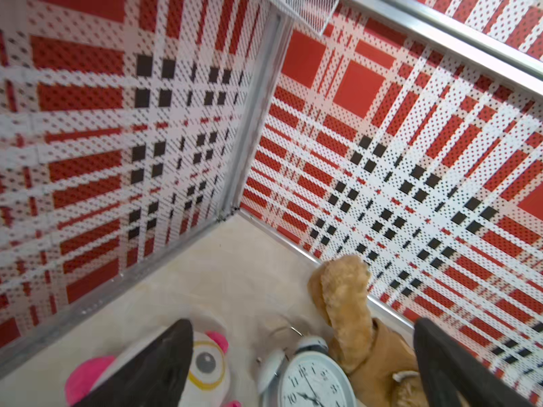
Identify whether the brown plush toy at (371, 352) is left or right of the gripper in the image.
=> right
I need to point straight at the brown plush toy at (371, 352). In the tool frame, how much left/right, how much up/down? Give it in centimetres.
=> 9.4 to the right; 21.6 down
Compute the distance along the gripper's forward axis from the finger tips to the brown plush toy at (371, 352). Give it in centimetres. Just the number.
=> 12.2
